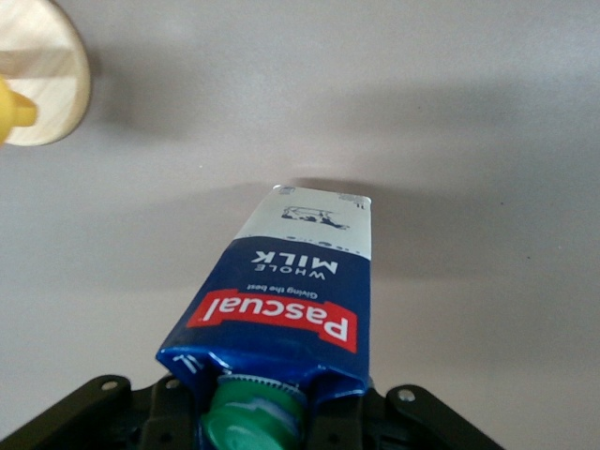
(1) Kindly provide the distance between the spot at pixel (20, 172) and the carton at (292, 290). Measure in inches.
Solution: about 13.7 in
